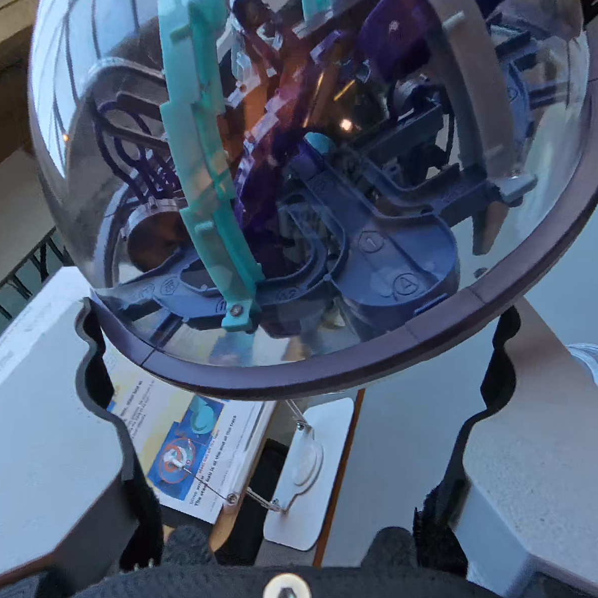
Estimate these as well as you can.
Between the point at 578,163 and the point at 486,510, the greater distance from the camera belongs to the point at 578,163.
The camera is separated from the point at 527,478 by 2.6 inches.
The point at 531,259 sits 3.2 inches from the camera.
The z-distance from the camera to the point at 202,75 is 3.2 inches.
